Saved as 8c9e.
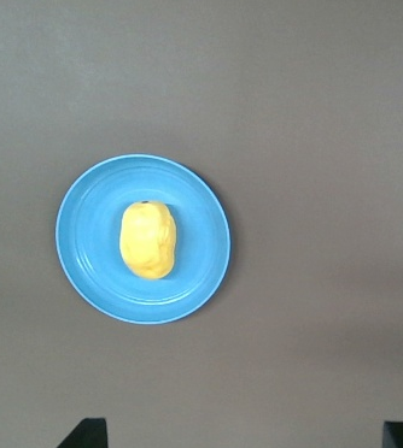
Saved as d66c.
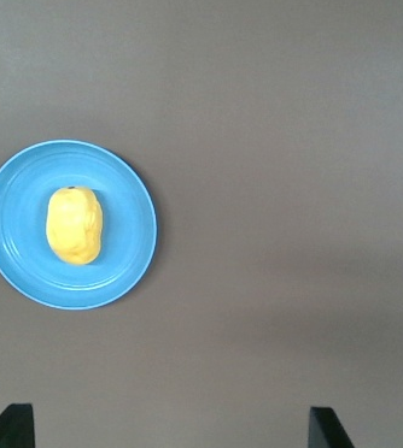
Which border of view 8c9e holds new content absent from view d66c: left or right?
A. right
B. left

B. left

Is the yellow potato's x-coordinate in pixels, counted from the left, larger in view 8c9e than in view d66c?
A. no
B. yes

B. yes

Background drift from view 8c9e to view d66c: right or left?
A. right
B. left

B. left

